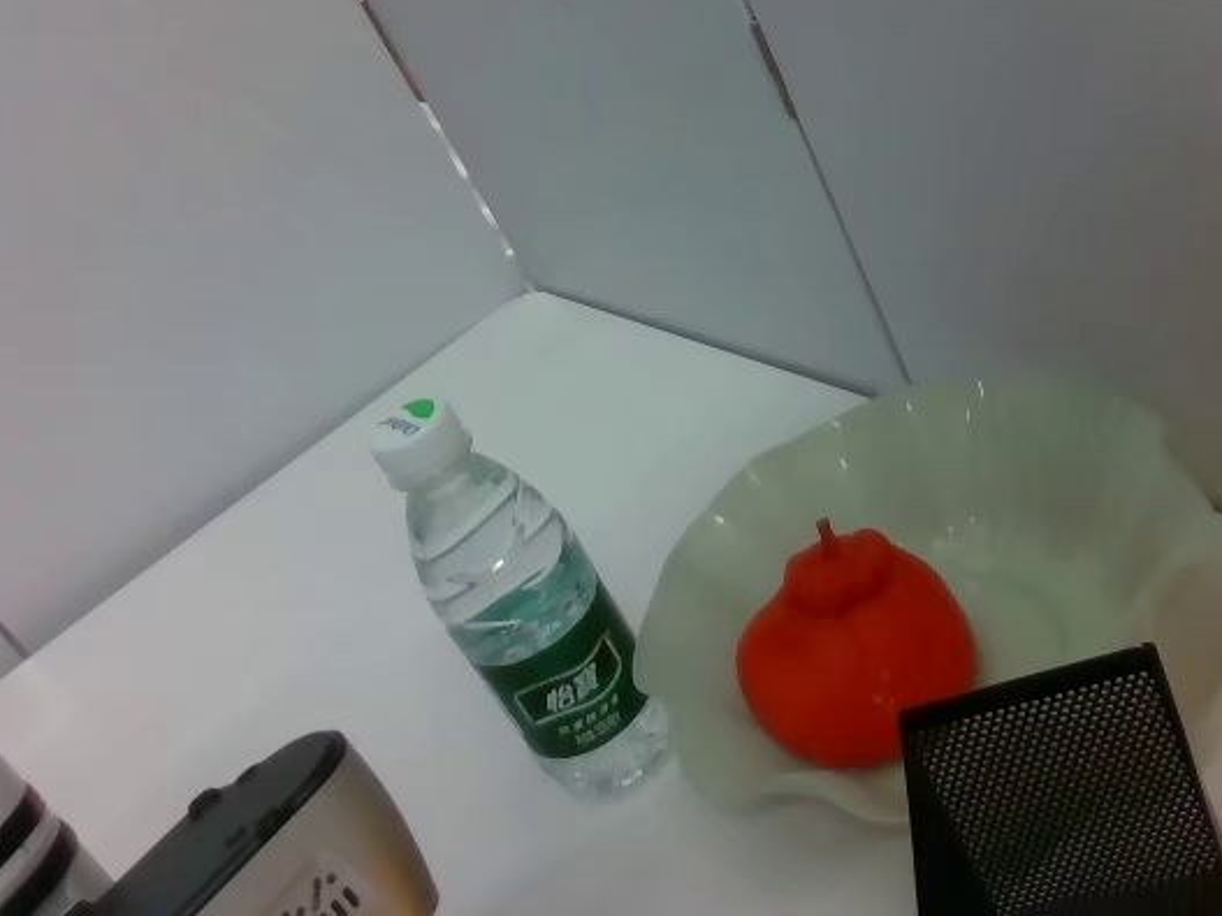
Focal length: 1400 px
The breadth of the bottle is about 0.06 m.
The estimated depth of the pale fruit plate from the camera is 0.53 m.
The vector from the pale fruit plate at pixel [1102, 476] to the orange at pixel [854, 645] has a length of 0.12 m.
